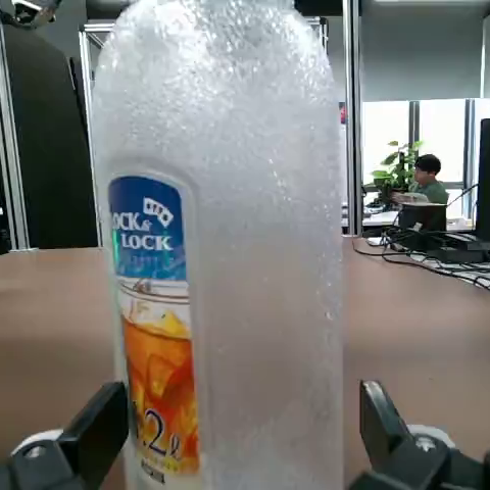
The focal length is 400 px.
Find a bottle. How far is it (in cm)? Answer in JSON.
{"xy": [216, 121], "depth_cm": 11.5}
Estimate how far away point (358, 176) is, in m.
1.373
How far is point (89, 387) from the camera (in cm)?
35.8
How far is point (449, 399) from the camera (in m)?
0.317
